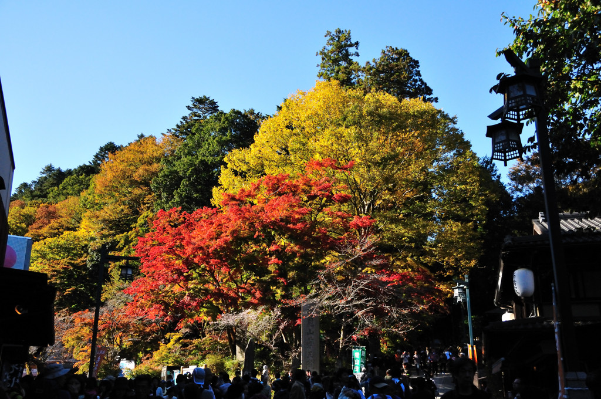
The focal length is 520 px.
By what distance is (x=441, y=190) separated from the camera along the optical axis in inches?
1068

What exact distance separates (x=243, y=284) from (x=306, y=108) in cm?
1196

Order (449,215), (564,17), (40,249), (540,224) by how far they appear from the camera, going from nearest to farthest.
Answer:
(564,17) → (540,224) → (449,215) → (40,249)

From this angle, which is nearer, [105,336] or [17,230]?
[105,336]

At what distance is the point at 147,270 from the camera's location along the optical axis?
21.9 metres

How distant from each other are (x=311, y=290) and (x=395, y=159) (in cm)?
859

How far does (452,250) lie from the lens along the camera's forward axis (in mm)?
25047

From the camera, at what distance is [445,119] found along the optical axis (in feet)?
94.3

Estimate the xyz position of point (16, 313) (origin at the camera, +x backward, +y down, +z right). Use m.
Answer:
(-9.37, 2.06, -5.16)

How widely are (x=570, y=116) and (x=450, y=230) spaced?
45.6 ft

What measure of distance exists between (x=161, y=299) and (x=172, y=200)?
18724 millimetres

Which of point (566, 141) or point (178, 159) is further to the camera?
point (178, 159)

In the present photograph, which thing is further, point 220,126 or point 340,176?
point 220,126

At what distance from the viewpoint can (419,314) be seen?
86.7 ft

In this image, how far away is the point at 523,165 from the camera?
4319cm

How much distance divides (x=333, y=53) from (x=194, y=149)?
14.9 metres

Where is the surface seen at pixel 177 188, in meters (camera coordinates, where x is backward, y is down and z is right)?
(-41.34, -0.92, -9.86)

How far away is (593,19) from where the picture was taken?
1031 centimetres

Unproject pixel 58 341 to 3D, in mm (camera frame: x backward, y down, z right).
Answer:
(-30859, 8483, -14455)

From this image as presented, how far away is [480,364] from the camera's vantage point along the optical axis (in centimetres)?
2303

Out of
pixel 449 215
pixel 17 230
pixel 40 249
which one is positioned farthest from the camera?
pixel 17 230

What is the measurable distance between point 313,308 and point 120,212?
97.2 feet

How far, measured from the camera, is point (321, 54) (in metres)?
45.8
